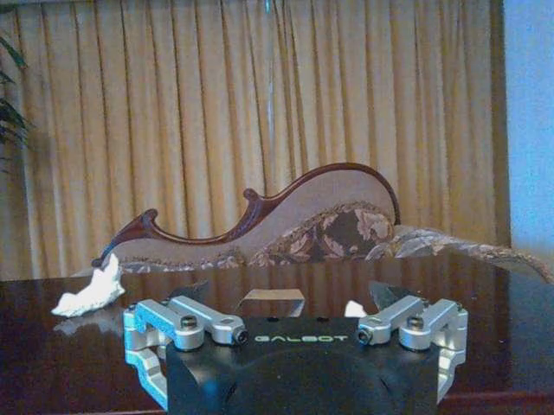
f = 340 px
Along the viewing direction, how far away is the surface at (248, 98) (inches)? I'd estimate 92.4 in.
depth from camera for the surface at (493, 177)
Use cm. It's roughly 240.0 cm from the lens.
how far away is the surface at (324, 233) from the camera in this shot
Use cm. About 160.0 cm.
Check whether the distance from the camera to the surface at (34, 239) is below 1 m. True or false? false
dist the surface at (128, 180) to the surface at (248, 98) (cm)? I'd say 101.7 cm.
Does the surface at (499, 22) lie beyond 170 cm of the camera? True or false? true
